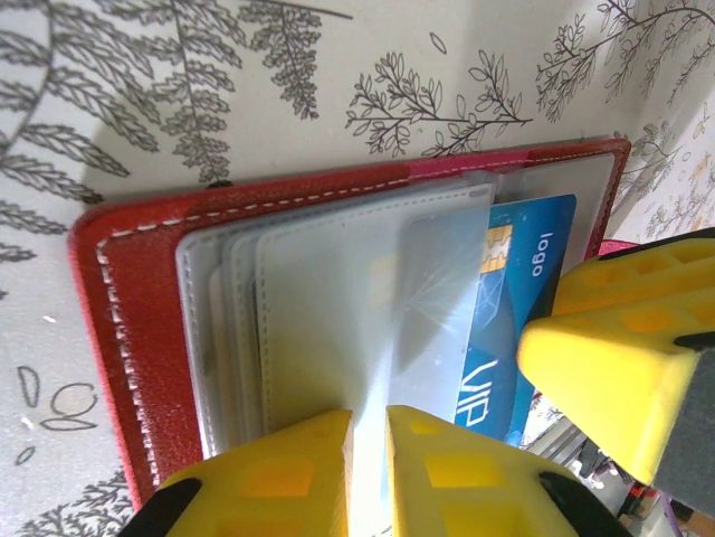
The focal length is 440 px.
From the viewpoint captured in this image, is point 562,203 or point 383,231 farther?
point 562,203

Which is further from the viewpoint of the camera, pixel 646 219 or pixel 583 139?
pixel 646 219

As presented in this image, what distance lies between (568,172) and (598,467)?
36.2 cm

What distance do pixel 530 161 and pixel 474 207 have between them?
2.9 cm

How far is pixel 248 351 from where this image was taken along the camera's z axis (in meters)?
0.073

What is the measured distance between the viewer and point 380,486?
11.9 cm

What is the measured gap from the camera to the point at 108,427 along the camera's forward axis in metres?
0.069

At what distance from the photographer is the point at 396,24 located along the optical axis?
7.4 cm

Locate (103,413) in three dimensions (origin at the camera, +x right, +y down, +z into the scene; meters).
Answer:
(-0.041, 0.023, 0.068)

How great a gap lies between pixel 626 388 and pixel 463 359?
1.45 inches

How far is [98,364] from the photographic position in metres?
0.061

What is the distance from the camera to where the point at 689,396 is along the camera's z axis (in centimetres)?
8.8

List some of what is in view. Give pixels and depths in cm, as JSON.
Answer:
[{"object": "card holder", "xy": [135, 314], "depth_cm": 6.0}]

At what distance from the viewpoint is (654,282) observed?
11.5 cm

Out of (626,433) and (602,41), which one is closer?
(626,433)

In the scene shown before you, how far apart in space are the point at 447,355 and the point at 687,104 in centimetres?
16.6

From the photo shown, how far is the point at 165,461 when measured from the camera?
0.072 metres

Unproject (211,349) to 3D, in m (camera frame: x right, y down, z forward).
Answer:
(-0.024, 0.013, 0.069)
